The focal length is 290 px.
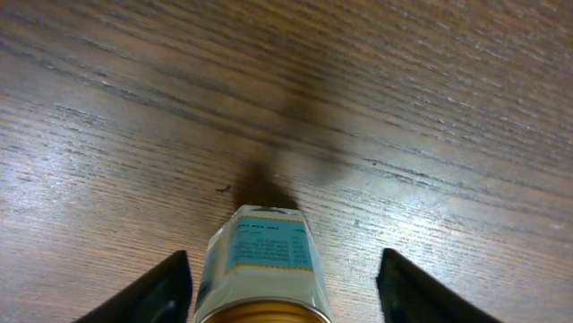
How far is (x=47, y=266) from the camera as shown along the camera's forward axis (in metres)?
0.117

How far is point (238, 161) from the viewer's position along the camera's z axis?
101mm

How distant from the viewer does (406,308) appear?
75mm

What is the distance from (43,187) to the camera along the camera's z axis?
100mm

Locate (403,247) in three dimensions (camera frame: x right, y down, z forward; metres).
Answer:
(0.051, 0.037, 0.127)

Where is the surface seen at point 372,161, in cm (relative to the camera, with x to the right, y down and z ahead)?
(3.0, 0.0, 10.5)

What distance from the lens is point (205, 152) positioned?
9.8 cm

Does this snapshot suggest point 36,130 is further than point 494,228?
No

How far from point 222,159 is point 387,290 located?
6.7cm

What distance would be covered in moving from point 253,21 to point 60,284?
13.4 cm

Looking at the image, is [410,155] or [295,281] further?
[410,155]

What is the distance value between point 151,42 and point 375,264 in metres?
0.122

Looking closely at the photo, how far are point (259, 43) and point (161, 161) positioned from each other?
5.1cm

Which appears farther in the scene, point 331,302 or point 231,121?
point 331,302

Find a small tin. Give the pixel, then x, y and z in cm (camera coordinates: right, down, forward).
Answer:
(260, 268), at (-0.7, 3.0, 8.2)

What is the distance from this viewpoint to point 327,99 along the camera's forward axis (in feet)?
0.304

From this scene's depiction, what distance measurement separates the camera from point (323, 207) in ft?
0.371

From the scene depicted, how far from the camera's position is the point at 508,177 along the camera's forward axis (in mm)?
113
